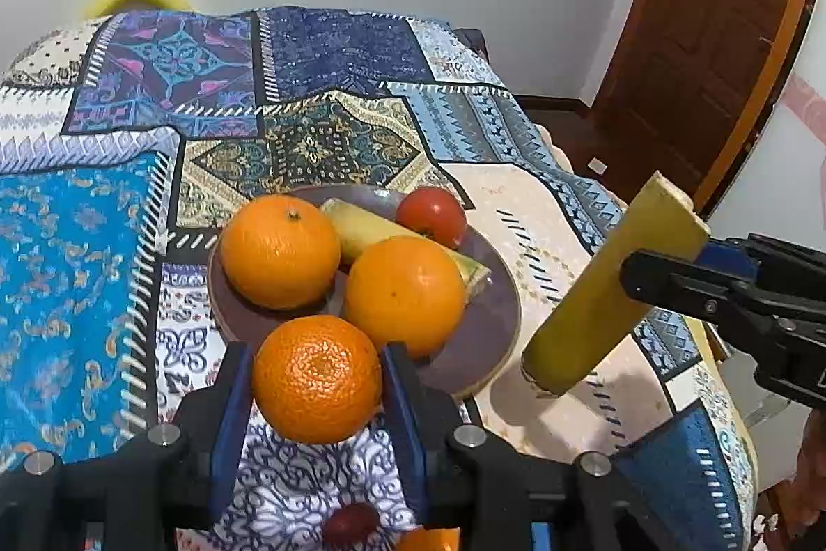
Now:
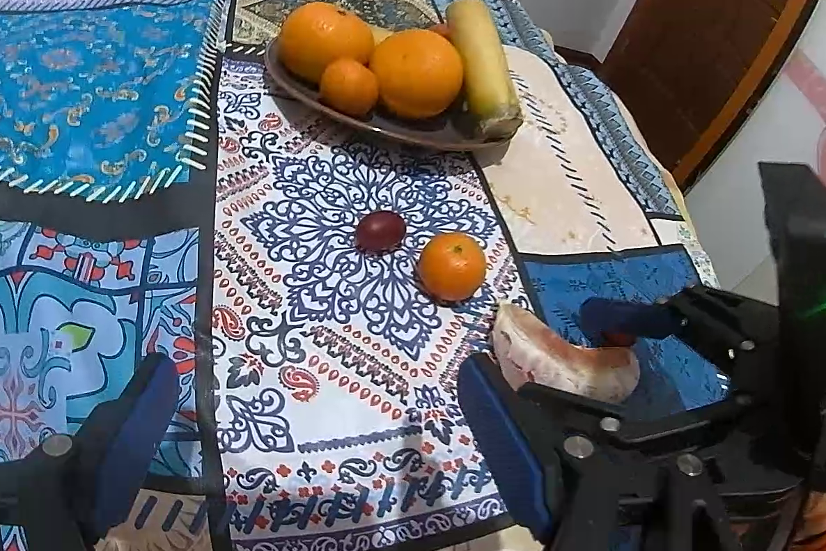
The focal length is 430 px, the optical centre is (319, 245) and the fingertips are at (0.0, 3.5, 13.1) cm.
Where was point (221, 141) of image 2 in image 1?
[161, 417]
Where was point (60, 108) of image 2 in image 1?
out of view
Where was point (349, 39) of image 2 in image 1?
[306, 260]
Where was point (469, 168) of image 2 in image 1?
[459, 402]
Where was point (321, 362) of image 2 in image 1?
out of view
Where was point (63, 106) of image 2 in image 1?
out of view
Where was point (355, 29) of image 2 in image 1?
[314, 243]
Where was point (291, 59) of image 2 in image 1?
[240, 286]
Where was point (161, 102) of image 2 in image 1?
[92, 356]
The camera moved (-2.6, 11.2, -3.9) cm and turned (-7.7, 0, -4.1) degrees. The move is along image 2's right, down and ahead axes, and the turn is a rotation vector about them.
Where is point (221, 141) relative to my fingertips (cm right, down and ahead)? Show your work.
Same point in image 1: (161, 417)
Lens distortion: too large to triangulate
Depth ≈ 23.4 cm
Right of the camera ≈ -5.6 cm
Down from the camera ≈ -5.8 cm
From the fingertips = (right, down, depth) − fingertips = (-5.6, -5.8, 23.4) − (0.0, 3.5, 13.1) = (-5.6, -9.3, 10.3) cm
Between the fingers? no
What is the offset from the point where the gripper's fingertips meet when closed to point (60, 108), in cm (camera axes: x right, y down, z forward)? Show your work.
Same point in image 1: out of view, so can't triangulate
Depth ≈ 23.3 cm
Right of the camera ≈ -16.9 cm
Down from the camera ≈ -8.9 cm
From the fingertips = (right, down, depth) − fingertips = (-16.9, -8.9, 23.3) − (0.0, 3.5, 13.1) = (-16.9, -12.4, 10.2) cm
Between the fingers? no
